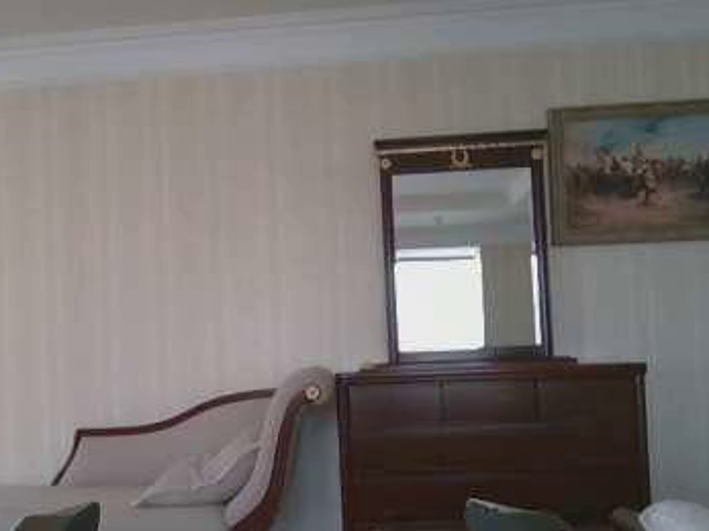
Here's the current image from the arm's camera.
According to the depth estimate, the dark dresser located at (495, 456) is 3.1 metres from the camera.
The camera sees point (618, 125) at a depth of 3.7 metres.
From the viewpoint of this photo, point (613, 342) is 3.6 metres away.
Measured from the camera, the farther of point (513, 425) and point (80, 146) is point (80, 146).
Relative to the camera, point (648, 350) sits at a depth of 3.6 metres.
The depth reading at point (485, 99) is 3.7 metres.
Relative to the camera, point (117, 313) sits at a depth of 3.5 metres.
